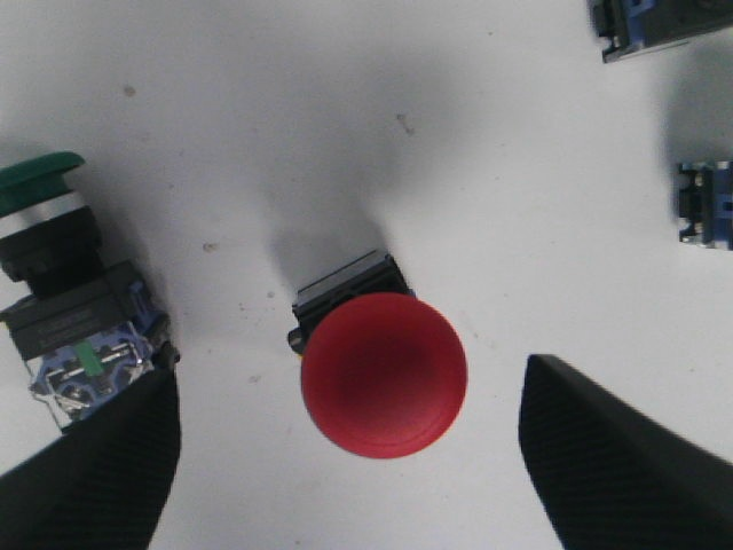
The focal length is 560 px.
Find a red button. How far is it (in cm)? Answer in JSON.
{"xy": [385, 377], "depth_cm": 12.6}
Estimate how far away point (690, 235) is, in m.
0.21
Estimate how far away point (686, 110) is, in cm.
21.4
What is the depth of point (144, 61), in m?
0.20
